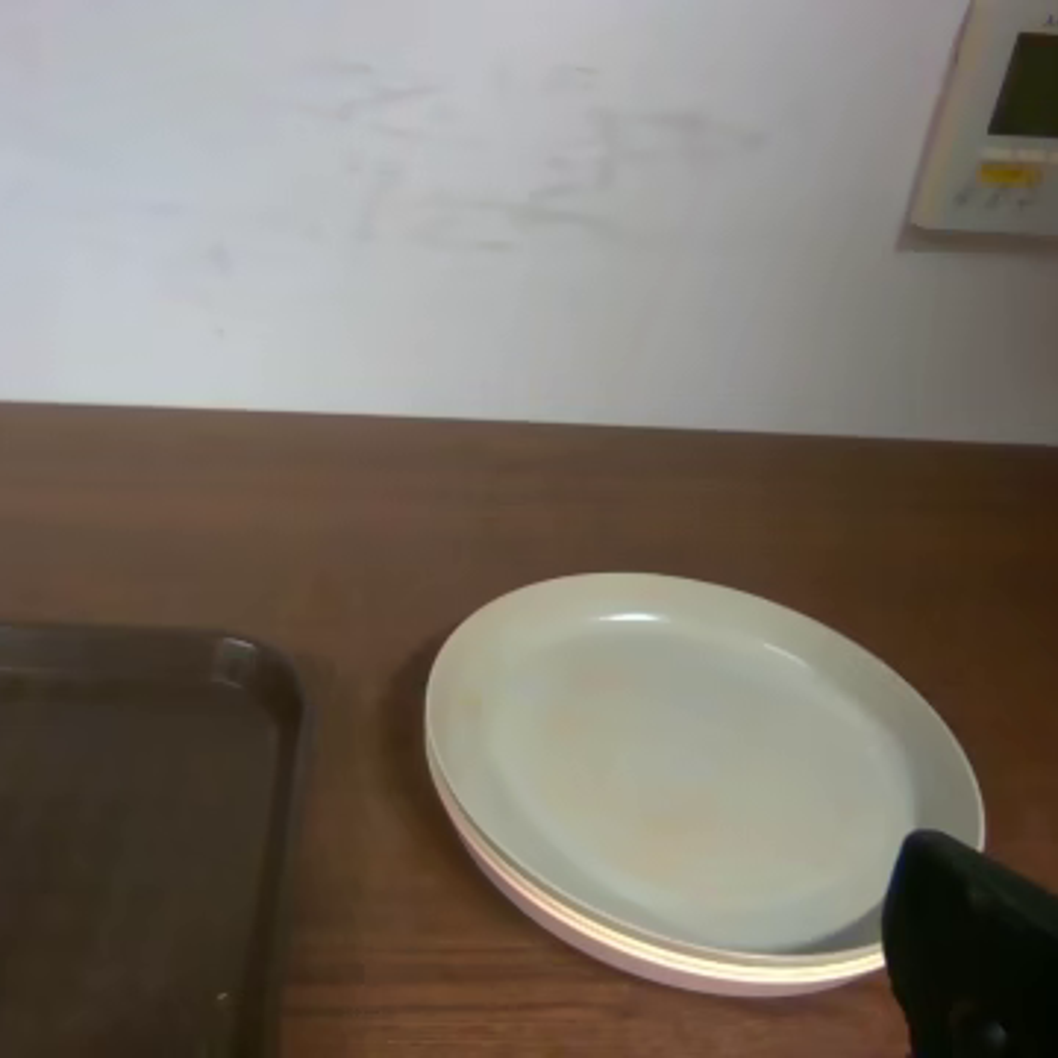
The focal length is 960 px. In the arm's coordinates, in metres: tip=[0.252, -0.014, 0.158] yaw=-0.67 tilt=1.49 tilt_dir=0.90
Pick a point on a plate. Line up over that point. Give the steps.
Plate: pixel (692, 762)
Going straight down, the gripper lands: below the picture
Gap right in the picture ≈ 0.105 m
Gap up in the picture ≈ 0.198 m
Picture right, in the arm's axes = (cos(yaw), sin(yaw)) = (cos(-0.67), sin(-0.67)) = (0.784, -0.621)
Picture up, in the arm's axes = (-sin(yaw), cos(yaw)) = (0.621, 0.784)
Move = gap right · picture right + gap up · picture up = 0.105 · (0.784, -0.621) + 0.198 · (0.621, 0.784) = (0.205, 0.090) m
Goal = tip + move = (0.252, -0.014) + (0.205, 0.090) = (0.457, 0.076) m
Length of the move = √(0.205² + 0.090²) = 0.224 m
Lined up before moving (within 0.02 m)? 0.224 ≥ 0.02, so no
